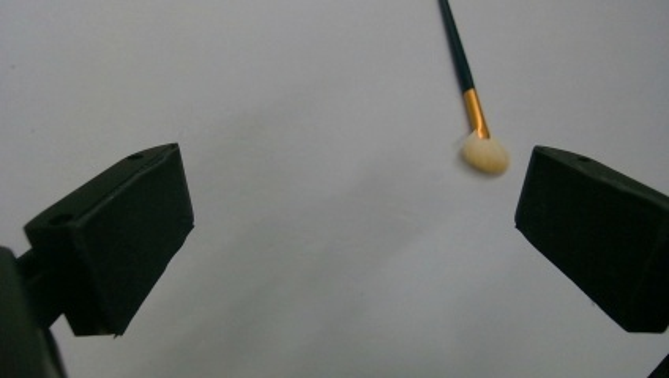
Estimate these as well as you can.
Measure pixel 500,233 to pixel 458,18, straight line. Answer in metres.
0.159 m
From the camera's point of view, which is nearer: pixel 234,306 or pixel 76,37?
pixel 234,306
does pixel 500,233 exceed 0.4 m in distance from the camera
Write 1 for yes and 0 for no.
0
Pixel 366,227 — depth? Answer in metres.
0.172 m
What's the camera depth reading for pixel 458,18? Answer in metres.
0.241 m
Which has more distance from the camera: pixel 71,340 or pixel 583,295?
pixel 583,295
